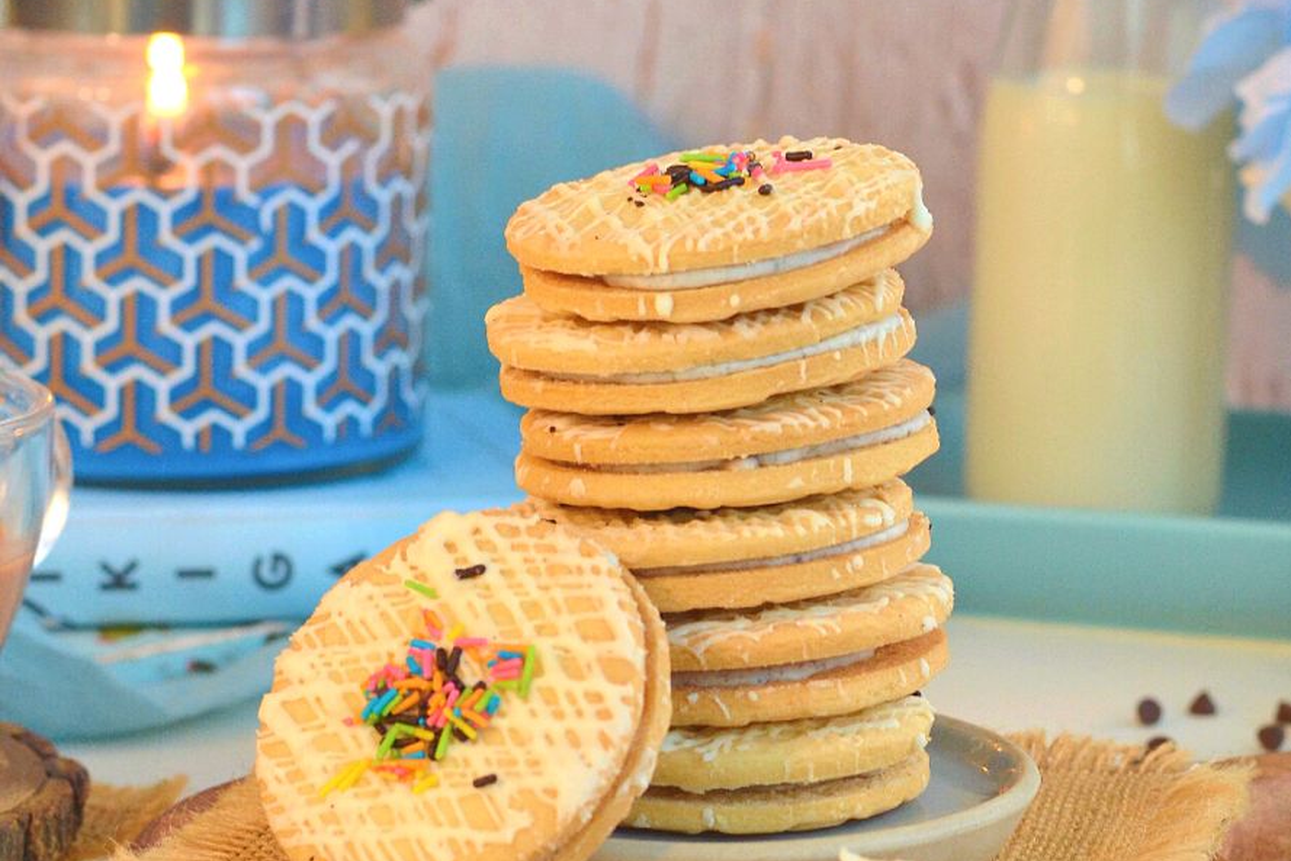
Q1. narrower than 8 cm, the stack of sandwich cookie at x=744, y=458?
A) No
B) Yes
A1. B) Yes

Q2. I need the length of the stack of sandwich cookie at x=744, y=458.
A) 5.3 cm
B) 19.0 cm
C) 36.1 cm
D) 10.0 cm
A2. D) 10.0 cm

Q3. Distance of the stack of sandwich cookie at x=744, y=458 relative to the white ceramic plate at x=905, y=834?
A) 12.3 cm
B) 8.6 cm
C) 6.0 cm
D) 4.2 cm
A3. C) 6.0 cm

